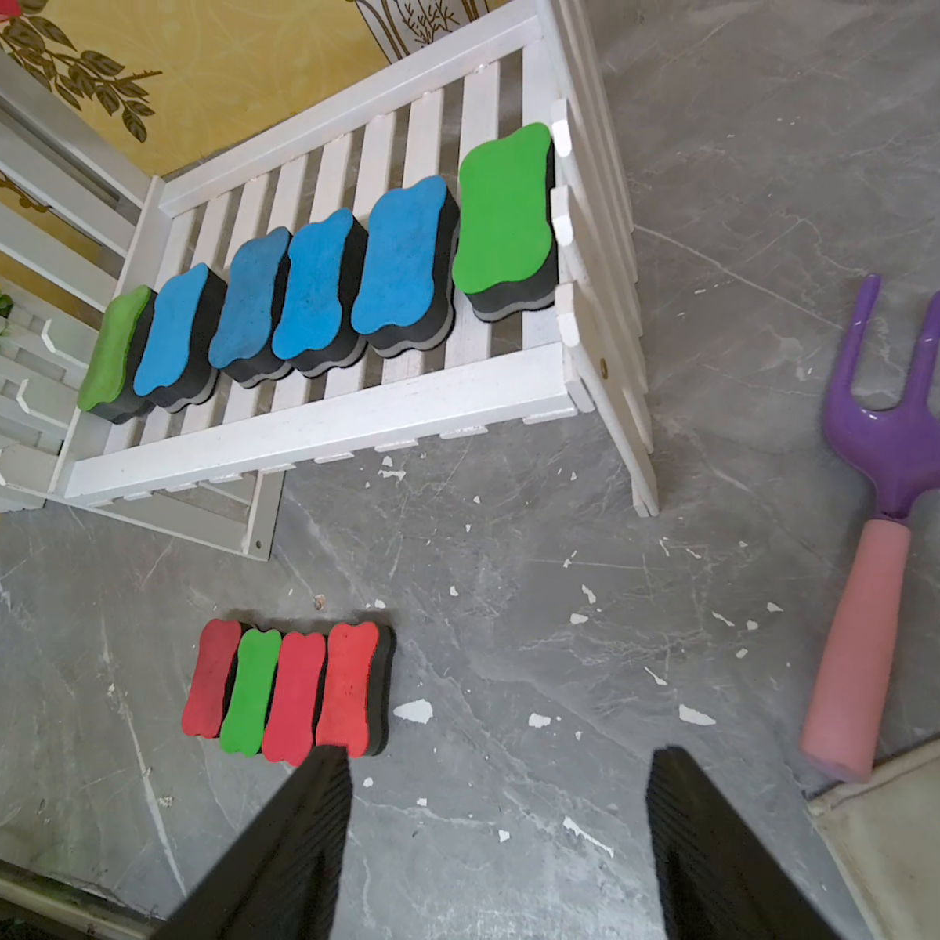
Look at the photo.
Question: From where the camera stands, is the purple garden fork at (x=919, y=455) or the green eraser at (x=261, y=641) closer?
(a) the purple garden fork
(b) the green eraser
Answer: (a) the purple garden fork

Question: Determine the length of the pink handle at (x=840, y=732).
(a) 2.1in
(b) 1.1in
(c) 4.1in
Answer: (c) 4.1in

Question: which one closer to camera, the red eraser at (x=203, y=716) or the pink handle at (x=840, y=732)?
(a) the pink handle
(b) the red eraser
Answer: (a) the pink handle

